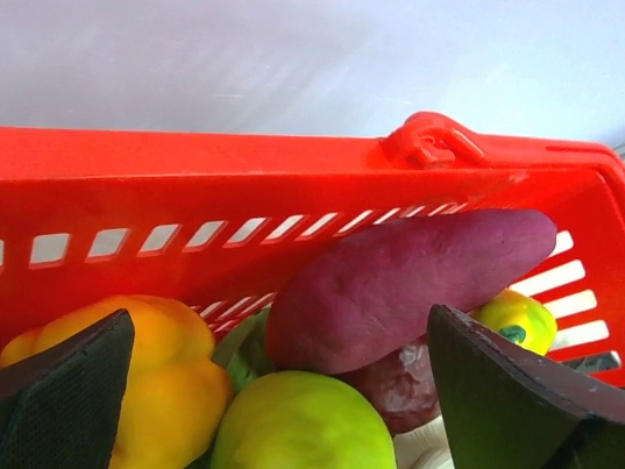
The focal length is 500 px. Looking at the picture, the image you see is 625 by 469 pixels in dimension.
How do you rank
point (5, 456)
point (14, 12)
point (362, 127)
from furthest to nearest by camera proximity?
1. point (362, 127)
2. point (14, 12)
3. point (5, 456)

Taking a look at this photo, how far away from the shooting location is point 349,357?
18.2 centimetres

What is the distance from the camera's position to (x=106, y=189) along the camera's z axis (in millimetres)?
116

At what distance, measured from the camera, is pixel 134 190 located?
12.0cm

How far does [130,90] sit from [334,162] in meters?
0.202

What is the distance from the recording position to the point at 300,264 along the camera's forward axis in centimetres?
21.5

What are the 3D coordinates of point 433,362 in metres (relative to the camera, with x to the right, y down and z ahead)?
(0.034, 0.036, 0.143)

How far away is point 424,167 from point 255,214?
59 millimetres

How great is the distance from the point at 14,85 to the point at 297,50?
6.52 inches

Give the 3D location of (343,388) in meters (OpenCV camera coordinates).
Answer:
(0.011, 0.054, 0.177)

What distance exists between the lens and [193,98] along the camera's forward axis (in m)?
0.334

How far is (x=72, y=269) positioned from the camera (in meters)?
0.145

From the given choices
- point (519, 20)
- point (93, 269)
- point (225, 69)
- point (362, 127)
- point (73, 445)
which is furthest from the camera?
point (362, 127)

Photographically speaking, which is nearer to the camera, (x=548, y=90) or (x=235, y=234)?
(x=235, y=234)

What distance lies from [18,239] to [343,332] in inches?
4.19

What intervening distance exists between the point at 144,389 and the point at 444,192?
130mm

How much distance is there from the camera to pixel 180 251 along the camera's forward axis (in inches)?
6.40

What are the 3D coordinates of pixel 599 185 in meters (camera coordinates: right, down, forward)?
(0.141, -0.024, 0.255)

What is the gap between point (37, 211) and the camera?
0.113 m

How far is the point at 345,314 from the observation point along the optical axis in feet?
0.575

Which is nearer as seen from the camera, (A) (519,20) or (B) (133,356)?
(B) (133,356)

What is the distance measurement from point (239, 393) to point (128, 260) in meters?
0.064
